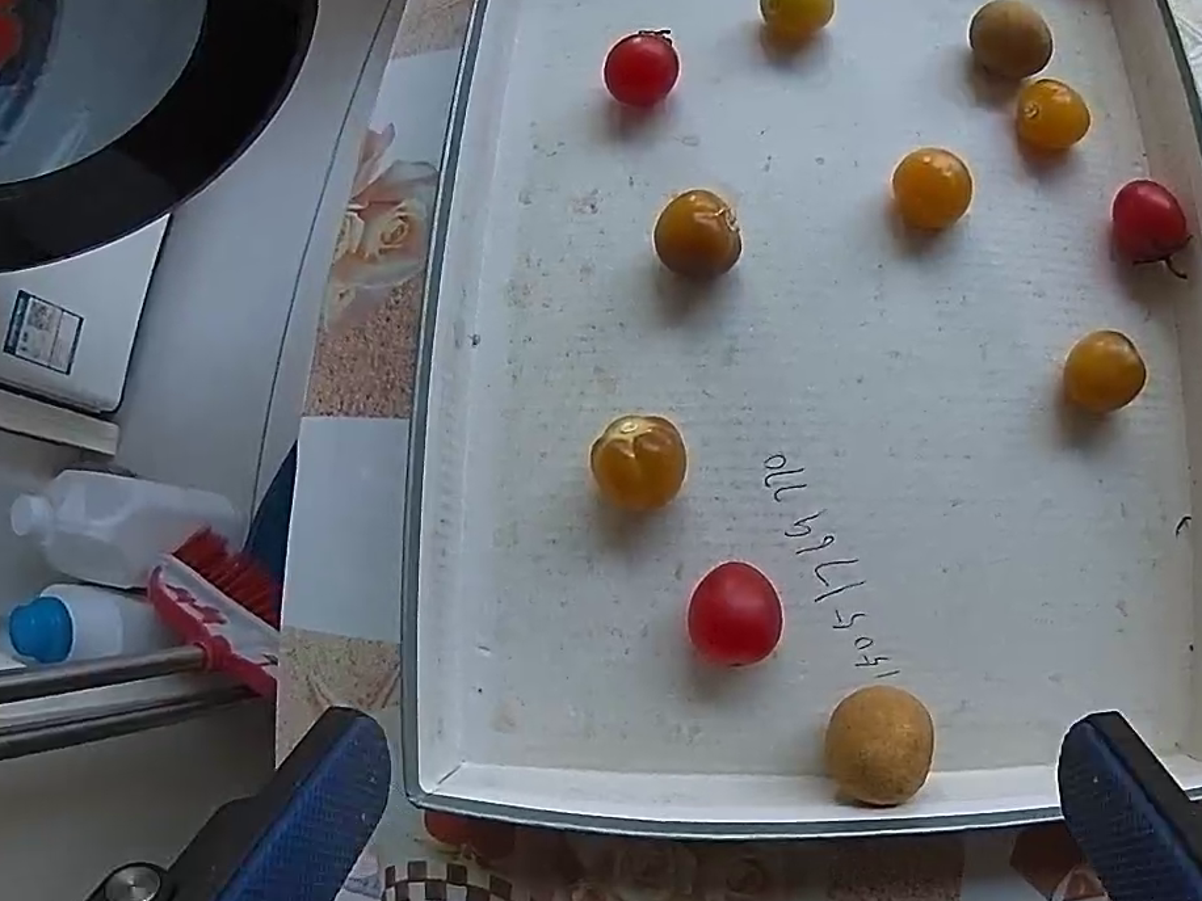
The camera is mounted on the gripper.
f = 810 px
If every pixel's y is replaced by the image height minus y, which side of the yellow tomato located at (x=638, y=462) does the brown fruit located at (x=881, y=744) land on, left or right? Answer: right
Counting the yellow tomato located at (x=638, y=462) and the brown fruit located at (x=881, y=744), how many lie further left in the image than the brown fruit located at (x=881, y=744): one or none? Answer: one
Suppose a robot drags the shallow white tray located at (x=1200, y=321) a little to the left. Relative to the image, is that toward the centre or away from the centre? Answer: toward the centre
